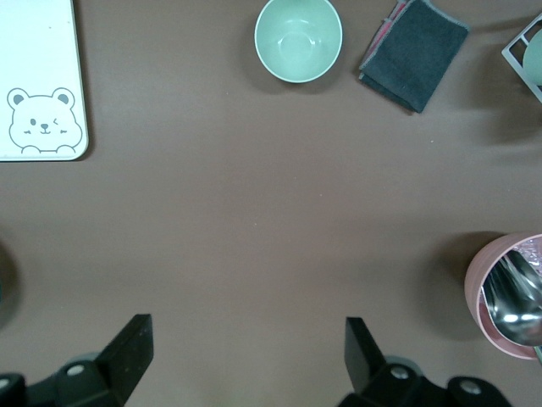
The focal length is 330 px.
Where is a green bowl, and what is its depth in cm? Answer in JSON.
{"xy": [298, 33], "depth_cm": 47.6}
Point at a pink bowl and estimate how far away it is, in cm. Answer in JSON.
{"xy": [488, 256], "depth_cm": 47.9}
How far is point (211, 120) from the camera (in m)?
0.514
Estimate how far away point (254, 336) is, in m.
0.581
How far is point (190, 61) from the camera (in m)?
0.498
